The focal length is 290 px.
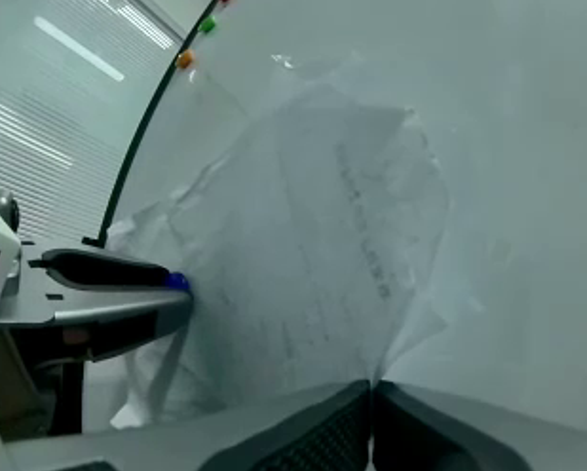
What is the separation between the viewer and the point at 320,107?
0.196 meters

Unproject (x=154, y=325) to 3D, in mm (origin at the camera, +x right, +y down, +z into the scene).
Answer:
(-88, 55, 175)

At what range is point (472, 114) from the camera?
134 millimetres

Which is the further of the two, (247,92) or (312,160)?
(247,92)

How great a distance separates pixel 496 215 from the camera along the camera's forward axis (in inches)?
4.49

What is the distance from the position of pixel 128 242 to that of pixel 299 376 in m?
0.228

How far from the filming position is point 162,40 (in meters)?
1.489

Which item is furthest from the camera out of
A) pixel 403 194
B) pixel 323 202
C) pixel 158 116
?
pixel 158 116

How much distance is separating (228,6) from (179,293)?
1.340 ft

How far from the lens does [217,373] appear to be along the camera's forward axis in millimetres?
178

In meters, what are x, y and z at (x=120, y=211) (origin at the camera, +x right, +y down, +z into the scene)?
(-0.197, -0.027, 0.320)

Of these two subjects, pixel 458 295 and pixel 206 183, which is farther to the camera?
pixel 206 183

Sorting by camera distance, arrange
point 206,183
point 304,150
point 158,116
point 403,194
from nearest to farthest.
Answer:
1. point 403,194
2. point 304,150
3. point 206,183
4. point 158,116

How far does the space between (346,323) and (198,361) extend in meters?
0.112

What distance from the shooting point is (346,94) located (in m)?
0.187

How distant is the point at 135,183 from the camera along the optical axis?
31.8 cm

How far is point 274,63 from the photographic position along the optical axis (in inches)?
9.70

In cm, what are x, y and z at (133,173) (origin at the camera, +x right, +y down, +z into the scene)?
(-18.7, -7.0, 32.8)

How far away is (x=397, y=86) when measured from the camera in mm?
167

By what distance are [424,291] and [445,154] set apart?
7.6 cm

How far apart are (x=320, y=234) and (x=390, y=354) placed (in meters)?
0.075

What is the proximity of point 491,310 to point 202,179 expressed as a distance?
23.0cm

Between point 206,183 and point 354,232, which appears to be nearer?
point 354,232
